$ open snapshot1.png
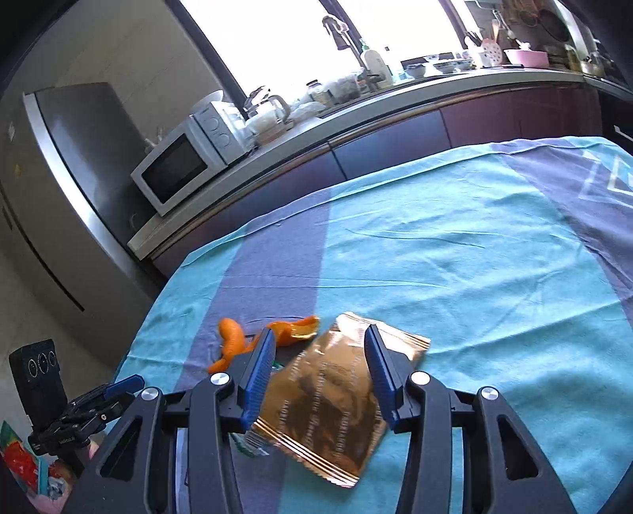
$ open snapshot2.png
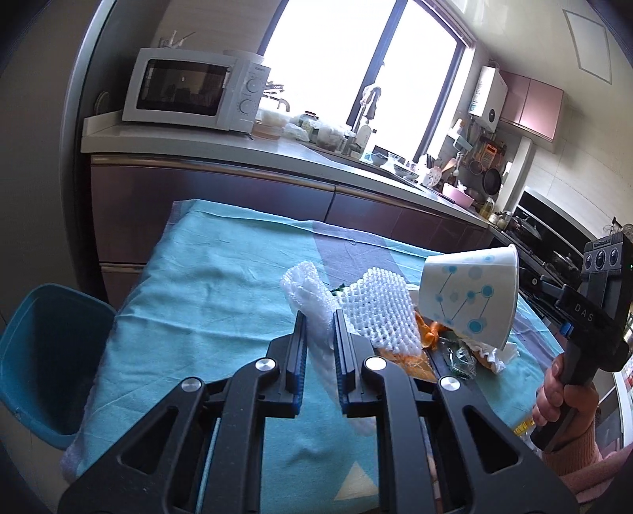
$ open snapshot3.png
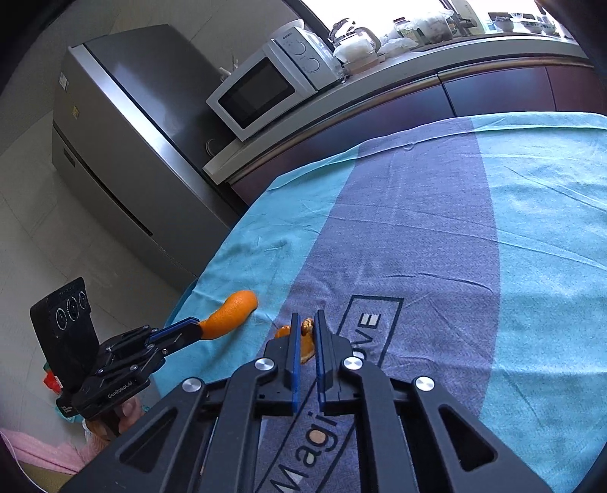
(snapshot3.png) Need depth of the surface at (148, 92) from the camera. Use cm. Close to 53.6 cm.
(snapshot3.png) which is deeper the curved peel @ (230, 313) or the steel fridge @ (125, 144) The farther one is the steel fridge.
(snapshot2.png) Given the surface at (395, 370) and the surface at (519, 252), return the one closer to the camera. The surface at (395, 370) is nearer.
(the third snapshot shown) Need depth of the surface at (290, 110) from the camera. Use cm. It's 68.3 cm away.
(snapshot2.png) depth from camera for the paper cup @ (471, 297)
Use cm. Looks like 14.9 cm.
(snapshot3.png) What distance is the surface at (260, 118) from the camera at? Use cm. It's 71.9 cm away.
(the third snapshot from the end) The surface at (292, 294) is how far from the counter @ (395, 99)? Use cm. 58.2 cm
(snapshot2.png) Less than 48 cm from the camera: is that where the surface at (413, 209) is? no
